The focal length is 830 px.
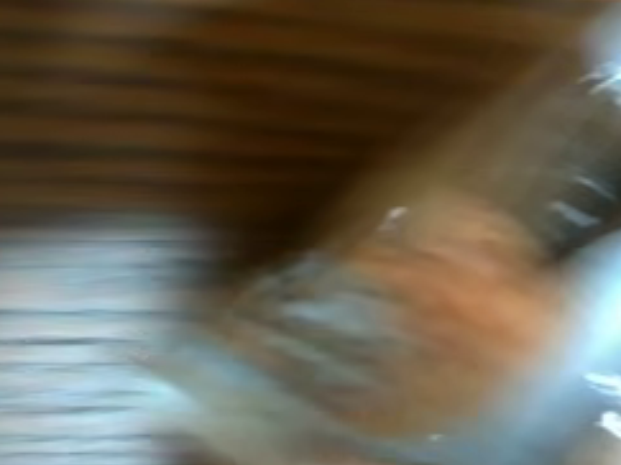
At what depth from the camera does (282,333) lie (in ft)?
0.31

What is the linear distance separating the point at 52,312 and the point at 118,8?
36 millimetres

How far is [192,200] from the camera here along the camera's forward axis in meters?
0.09

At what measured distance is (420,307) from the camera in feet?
0.30

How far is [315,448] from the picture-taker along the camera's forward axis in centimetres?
9.6

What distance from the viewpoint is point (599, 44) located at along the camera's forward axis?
9.6 cm

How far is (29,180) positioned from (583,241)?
61 millimetres

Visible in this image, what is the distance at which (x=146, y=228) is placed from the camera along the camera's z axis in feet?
0.30

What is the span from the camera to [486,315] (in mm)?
93

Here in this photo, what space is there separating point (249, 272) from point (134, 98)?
2.5cm

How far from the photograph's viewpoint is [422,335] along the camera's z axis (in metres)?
0.09

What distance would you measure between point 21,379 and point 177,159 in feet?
0.11

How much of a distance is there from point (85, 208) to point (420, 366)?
4.0 cm

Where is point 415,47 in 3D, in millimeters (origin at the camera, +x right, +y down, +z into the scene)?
(11, -19, 90)

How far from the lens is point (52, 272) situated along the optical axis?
0.295 feet

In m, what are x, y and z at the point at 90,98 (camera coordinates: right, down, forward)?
(-0.022, -0.014, 0.082)

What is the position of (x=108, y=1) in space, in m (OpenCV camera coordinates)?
(-0.019, -0.022, 0.078)
